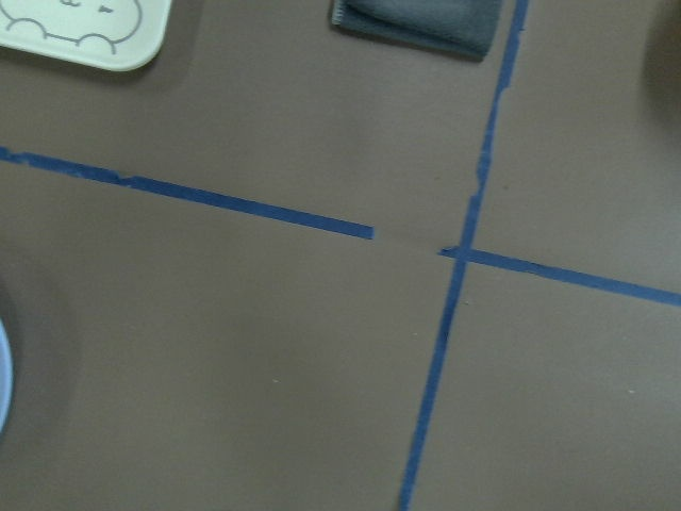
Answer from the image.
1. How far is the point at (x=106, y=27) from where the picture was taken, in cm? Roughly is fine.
36
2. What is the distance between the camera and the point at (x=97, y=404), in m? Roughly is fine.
0.37
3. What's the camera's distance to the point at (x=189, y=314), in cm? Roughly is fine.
37
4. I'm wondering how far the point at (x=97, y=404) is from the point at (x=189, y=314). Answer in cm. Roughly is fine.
10
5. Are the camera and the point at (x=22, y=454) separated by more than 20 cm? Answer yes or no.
yes
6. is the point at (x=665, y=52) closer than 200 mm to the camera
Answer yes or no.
no
